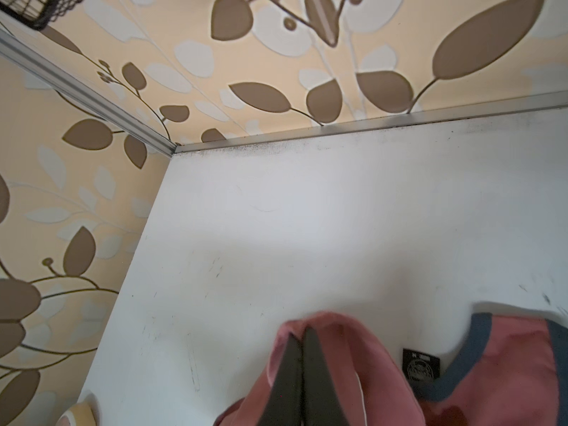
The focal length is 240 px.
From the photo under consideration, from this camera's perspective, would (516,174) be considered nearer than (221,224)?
Yes

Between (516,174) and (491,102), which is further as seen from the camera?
(491,102)

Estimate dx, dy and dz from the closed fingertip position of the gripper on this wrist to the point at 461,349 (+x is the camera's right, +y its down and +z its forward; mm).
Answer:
(183, 86, 148)

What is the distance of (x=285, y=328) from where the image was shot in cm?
10.1

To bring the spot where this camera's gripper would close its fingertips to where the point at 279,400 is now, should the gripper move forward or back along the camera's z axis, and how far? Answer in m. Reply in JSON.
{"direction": "back", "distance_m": 0.032}

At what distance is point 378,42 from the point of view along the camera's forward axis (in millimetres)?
300

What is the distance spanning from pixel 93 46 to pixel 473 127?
2.095ft

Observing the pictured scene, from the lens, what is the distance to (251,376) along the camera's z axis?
14.38 inches

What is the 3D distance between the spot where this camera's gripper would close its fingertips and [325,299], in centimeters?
26.0

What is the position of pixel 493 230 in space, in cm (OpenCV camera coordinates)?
(24.5, 1.9, 26.3)

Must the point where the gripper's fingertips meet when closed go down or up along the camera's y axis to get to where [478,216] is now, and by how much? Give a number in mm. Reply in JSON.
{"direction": "up", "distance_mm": 45}

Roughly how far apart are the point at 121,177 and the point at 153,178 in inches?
3.23

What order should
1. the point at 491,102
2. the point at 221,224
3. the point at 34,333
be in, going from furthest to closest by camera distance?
the point at 34,333
the point at 221,224
the point at 491,102

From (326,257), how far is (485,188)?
0.22 m

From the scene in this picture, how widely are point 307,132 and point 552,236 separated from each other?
38.1cm

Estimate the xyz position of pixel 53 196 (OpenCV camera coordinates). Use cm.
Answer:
(-51.9, -3.5, 57.0)

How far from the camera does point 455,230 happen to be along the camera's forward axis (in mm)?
283

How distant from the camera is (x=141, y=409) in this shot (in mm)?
458

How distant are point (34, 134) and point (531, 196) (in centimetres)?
87.3

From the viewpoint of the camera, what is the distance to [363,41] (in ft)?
0.99

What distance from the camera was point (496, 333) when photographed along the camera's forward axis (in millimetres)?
231

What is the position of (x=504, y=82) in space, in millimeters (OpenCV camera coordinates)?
(296, -164, 299)

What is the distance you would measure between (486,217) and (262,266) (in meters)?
0.32

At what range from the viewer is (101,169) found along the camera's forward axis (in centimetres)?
63.8

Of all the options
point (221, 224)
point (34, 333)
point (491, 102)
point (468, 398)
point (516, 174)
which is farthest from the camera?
point (34, 333)

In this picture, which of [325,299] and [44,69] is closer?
[325,299]

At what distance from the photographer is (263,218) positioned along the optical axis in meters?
0.45
